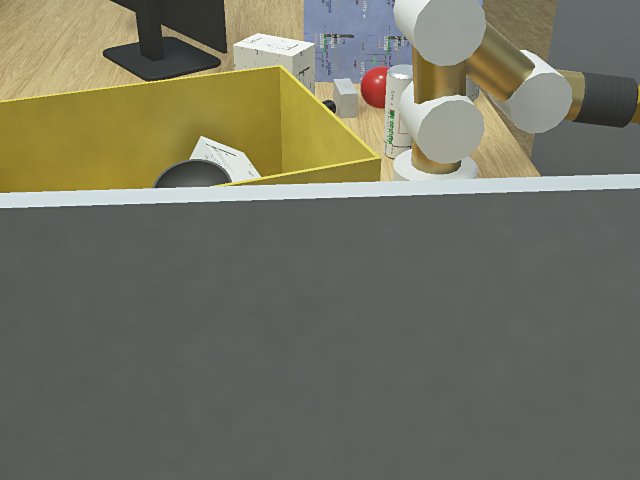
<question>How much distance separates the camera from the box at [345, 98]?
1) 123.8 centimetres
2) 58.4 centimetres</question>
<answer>1</answer>
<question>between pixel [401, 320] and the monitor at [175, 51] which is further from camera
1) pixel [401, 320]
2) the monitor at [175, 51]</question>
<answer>2</answer>
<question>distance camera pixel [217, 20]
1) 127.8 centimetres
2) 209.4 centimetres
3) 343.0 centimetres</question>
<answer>1</answer>
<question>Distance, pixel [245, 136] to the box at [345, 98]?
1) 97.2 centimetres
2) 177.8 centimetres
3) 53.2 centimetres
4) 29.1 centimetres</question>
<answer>4</answer>
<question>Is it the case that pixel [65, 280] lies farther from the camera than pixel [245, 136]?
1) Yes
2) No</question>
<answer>2</answer>
